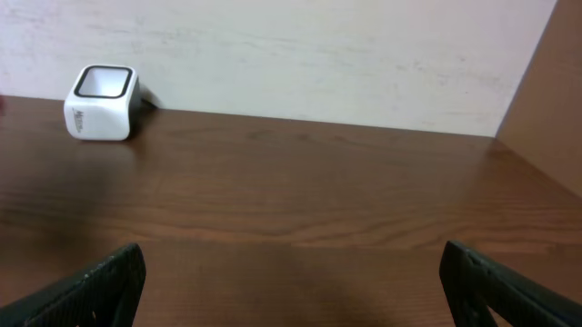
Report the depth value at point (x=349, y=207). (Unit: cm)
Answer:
37.1 centimetres.
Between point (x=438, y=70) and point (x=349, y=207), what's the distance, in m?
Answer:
0.358 metres.
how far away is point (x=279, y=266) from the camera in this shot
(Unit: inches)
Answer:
11.1 inches.
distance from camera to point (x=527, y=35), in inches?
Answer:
20.8 inches.
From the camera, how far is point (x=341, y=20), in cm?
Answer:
50.3 centimetres.
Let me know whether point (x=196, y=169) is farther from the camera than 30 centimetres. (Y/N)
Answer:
Y.
